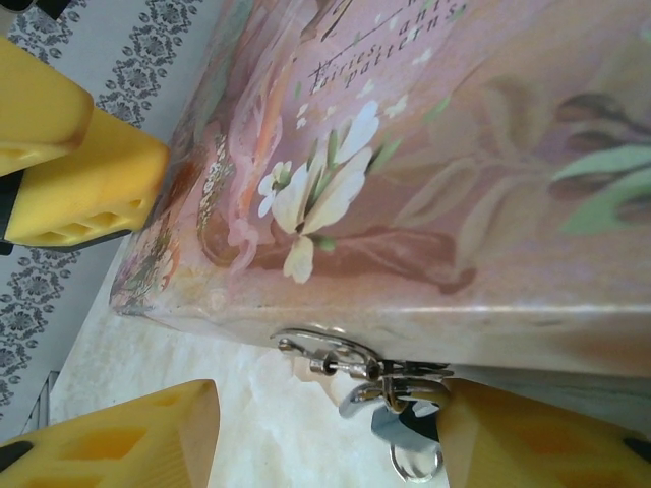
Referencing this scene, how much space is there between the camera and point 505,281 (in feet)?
0.124

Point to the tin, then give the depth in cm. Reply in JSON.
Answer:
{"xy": [427, 183], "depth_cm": 5.0}

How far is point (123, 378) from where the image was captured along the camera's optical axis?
364 millimetres

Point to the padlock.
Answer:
(399, 424)

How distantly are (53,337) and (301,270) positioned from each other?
722mm

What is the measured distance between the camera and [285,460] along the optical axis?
171mm

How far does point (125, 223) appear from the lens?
13.7 cm

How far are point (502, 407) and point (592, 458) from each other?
0.055ft

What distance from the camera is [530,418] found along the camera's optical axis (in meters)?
0.071

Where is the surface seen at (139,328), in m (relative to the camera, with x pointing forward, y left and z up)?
(0.382, 0.178, -0.077)

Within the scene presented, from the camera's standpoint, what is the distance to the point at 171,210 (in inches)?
5.19

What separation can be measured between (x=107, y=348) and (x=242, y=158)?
430 millimetres

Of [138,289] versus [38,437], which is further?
[138,289]

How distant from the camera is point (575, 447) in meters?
0.064

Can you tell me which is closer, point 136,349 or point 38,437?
point 38,437

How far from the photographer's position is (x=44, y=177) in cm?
13.1

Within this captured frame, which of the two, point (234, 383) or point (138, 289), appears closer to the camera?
point (138, 289)

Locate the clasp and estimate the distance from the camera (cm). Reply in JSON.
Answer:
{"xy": [341, 357], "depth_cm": 6.9}

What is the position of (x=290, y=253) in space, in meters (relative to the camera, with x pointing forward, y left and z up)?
(0.067, 0.006, -0.001)
